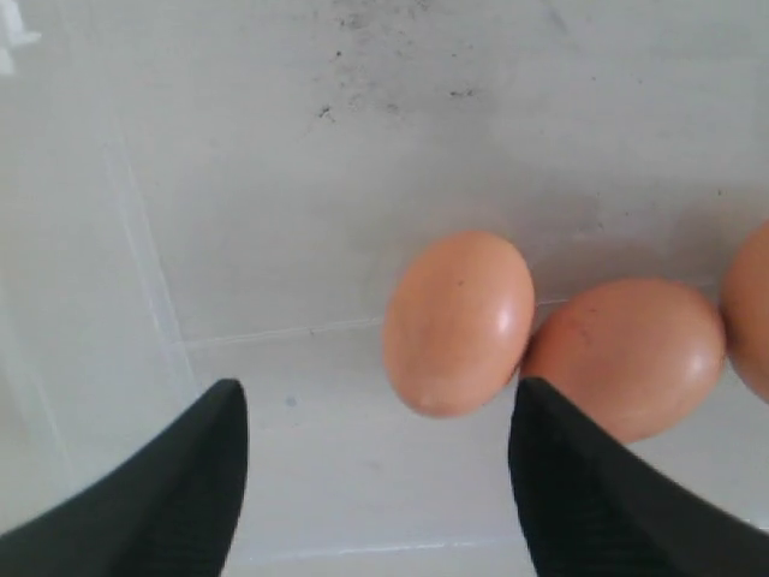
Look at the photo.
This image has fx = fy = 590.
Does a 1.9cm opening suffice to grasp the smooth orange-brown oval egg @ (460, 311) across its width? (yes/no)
no
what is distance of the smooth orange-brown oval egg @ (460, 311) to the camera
Roughly 16.1cm from the viewpoint.
